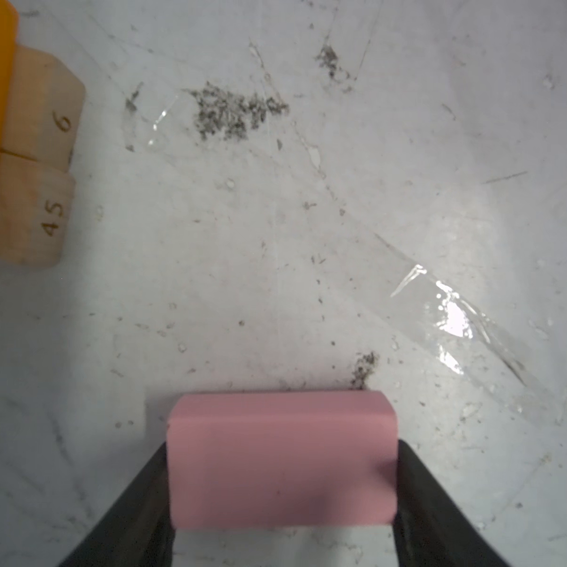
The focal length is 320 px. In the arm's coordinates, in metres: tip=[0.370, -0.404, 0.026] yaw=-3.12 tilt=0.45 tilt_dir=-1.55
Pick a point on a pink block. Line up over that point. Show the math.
Pink block: pixel (286, 467)
Going straight down, the gripper lands at: (283, 464)
Gap right in the picture ≈ 0.001 m
Gap up in the picture ≈ 0.007 m
Picture right, in the arm's axes = (cos(yaw), sin(yaw)) = (cos(-3.12), sin(-3.12)) = (-1.000, -0.022)
Picture up, in the arm's axes = (-sin(yaw), cos(yaw)) = (0.022, -1.000)
Move = gap right × picture right + gap up × picture up = 0.001 × (-1.000, -0.022) + 0.007 × (0.022, -1.000) = (-0.001, -0.007) m
New position = tip + move = (0.370, -0.404) + (-0.001, -0.007) = (0.369, -0.411) m
Distance to move = √((-0.001)² + (-0.007)²) = 0.007 m
Lined up before the move (within 0.02 m)? 0.007 < 0.02, so yes
